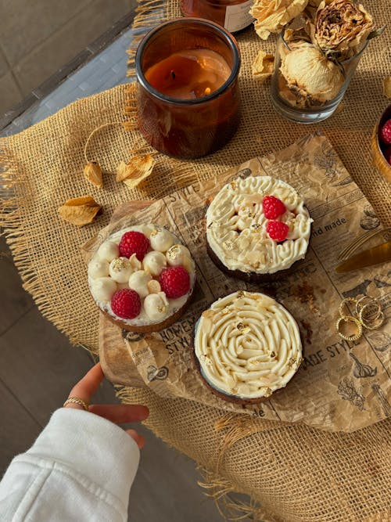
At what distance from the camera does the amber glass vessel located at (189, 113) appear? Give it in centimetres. 63.5
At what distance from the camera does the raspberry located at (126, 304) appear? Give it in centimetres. 59.7
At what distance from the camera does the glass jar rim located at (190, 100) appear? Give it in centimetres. 62.1
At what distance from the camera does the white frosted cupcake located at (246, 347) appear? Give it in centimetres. 61.3
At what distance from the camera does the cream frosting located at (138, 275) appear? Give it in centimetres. 60.6
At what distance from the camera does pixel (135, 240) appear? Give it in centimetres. 61.6
